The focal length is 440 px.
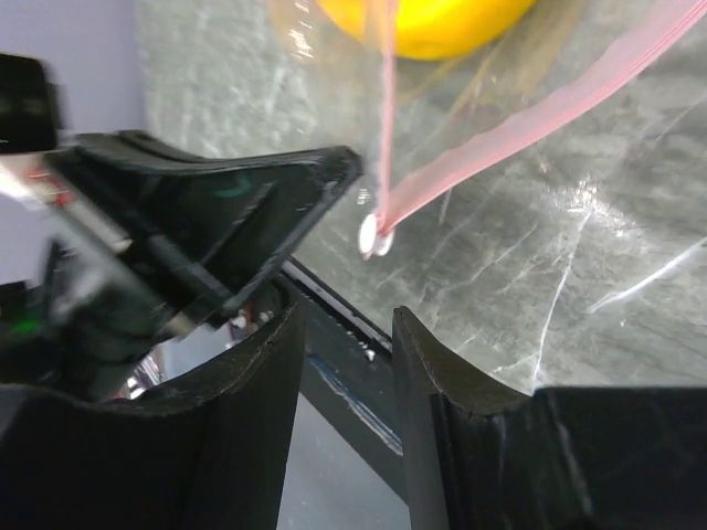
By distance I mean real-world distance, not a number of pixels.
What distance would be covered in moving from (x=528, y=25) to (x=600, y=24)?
0.03 m

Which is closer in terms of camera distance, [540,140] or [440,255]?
[540,140]

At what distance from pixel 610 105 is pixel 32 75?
0.26 m

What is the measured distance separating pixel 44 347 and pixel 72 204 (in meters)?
0.08

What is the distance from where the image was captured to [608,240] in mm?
198

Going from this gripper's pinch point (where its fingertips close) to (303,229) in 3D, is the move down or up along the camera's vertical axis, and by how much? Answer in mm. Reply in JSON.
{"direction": "up", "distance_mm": 33}

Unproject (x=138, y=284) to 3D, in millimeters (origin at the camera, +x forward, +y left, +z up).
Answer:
(181, 94, -9)

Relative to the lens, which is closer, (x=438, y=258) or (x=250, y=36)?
(x=438, y=258)

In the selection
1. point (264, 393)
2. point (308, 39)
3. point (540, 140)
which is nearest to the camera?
point (264, 393)

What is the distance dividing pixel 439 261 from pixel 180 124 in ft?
1.29

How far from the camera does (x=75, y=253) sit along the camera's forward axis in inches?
7.64

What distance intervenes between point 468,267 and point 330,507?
1.197ft

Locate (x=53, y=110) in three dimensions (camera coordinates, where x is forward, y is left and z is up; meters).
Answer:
(0.206, 0.148, 0.073)

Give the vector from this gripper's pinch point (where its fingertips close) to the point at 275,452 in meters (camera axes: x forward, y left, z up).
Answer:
(-0.044, 0.016, -0.028)

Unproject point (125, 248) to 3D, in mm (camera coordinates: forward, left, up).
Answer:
(179, 99, 6)

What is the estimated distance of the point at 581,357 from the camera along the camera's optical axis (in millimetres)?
222

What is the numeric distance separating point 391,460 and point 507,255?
0.727 feet

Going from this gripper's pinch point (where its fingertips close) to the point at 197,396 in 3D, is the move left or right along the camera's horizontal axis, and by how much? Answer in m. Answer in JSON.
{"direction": "left", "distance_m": 0.022}

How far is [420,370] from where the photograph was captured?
0.09 meters

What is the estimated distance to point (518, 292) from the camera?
24.0cm

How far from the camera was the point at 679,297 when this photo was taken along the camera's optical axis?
18.3 cm

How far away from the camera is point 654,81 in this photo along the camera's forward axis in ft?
0.56

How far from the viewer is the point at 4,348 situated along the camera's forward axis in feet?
0.61

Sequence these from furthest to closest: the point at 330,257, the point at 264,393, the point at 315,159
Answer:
the point at 330,257 > the point at 315,159 > the point at 264,393

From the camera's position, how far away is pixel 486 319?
261 mm

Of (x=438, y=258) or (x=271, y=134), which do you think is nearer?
(x=438, y=258)

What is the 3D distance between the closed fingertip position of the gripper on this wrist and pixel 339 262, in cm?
20.8
